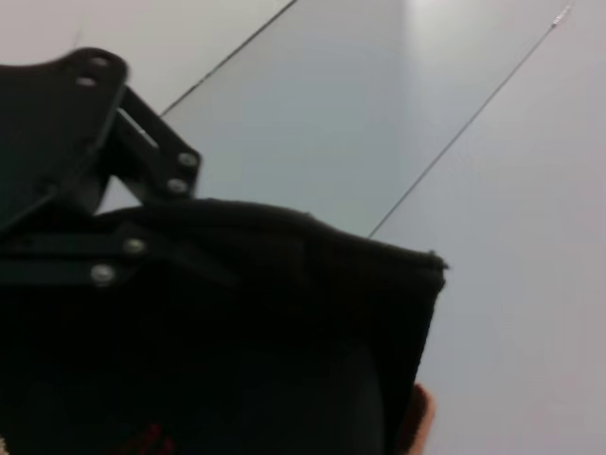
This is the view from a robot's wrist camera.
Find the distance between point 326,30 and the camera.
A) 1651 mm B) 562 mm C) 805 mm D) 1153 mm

C

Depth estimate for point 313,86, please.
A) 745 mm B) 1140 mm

A

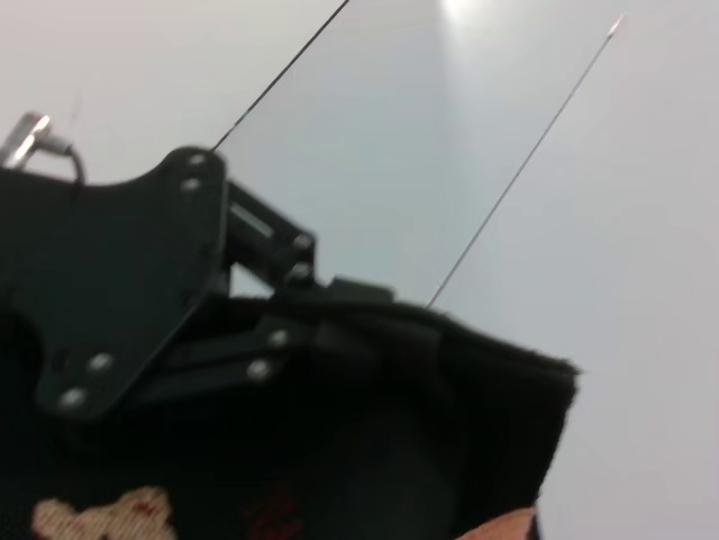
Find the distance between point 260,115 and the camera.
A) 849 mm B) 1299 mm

A

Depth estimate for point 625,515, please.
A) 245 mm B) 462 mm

B

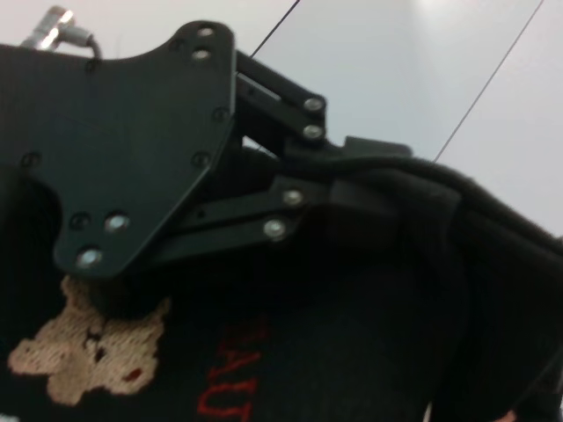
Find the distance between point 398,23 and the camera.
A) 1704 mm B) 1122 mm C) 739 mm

C

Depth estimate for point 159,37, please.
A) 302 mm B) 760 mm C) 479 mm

B

